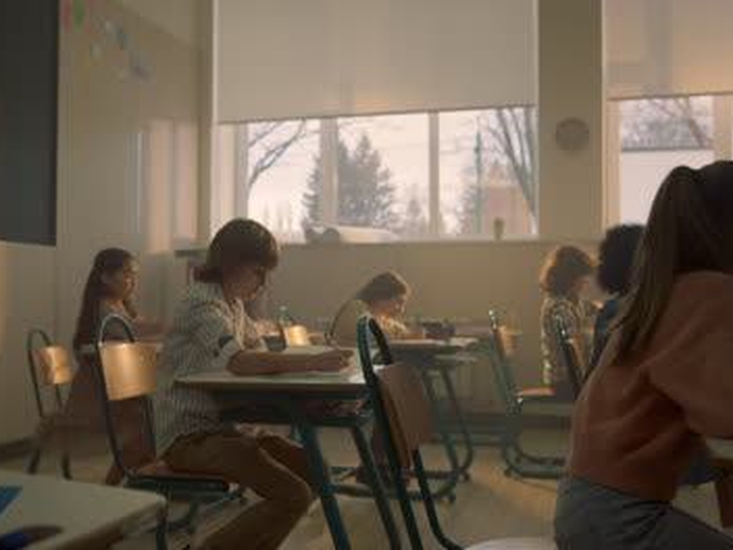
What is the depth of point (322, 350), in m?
2.182
